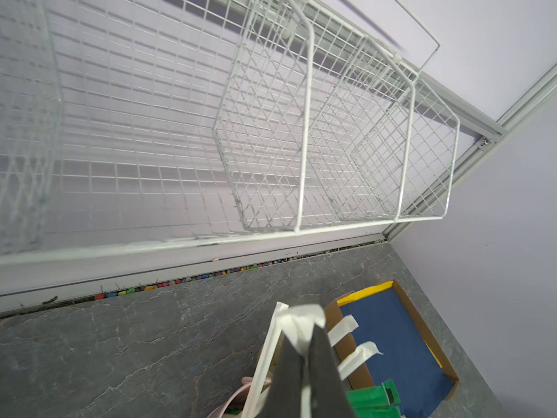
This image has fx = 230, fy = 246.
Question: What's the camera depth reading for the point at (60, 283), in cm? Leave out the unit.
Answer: 34.8

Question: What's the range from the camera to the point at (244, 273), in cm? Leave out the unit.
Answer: 45.5

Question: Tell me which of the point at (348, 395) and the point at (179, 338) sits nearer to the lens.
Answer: point at (348, 395)

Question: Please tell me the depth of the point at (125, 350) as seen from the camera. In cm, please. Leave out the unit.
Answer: 32.4

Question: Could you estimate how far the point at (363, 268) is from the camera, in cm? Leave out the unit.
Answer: 59.7

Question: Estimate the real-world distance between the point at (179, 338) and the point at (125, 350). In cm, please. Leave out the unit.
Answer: 6.2

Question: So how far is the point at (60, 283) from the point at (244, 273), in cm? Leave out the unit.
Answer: 25.4

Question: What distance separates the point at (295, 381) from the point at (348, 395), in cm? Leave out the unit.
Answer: 17.7

